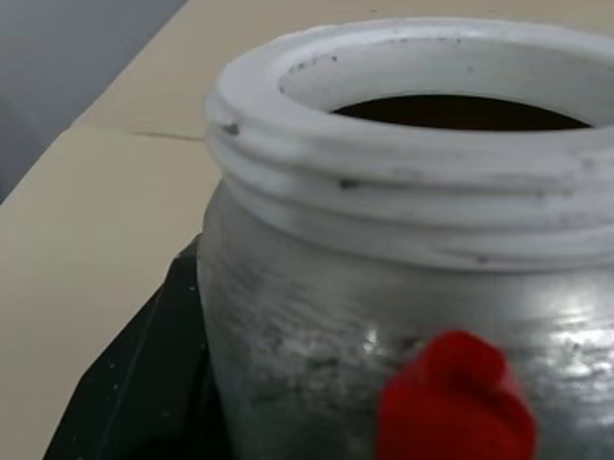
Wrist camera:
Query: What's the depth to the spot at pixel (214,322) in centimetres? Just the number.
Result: 6.3
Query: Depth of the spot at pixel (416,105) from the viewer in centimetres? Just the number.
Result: 7.5
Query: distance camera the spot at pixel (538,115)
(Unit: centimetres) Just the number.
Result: 7.2
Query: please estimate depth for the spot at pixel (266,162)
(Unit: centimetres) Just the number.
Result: 5.6
